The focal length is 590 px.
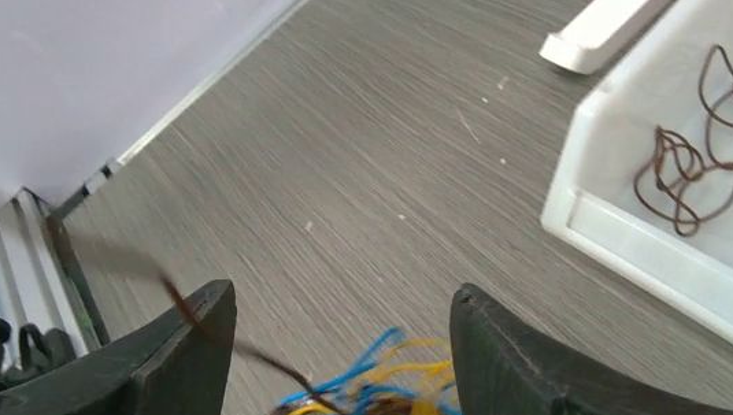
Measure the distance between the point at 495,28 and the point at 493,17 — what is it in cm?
1.3

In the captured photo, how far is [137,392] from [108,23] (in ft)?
1.89

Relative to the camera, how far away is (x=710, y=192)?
31.1 cm

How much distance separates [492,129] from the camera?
1.302 feet

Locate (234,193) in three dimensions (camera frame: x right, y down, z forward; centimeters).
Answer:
(-10.5, -1.1, 46.9)

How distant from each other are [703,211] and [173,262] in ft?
1.17

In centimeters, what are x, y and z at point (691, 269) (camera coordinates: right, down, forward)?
(14.0, 2.7, 25.8)

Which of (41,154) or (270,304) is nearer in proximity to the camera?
(270,304)

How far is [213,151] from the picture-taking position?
1.670 ft

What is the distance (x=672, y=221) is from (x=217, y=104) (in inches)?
15.35

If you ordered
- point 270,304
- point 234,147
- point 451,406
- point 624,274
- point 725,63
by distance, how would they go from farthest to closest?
point 234,147 > point 270,304 > point 725,63 > point 451,406 > point 624,274

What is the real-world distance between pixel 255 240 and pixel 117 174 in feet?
0.67

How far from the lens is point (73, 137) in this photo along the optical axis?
1.999 feet

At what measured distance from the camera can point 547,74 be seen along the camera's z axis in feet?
1.32

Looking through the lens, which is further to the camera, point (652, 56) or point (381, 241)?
point (381, 241)

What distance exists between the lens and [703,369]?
27.2 centimetres

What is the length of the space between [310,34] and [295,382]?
322 mm

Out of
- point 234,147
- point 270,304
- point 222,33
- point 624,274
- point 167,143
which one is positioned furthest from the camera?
point 222,33

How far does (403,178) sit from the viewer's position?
406 millimetres

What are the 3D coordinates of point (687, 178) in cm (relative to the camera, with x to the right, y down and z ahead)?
(16.8, -1.5, 31.4)

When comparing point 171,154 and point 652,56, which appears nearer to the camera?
point 652,56

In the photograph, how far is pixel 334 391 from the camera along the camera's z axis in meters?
0.34

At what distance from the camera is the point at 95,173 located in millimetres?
601
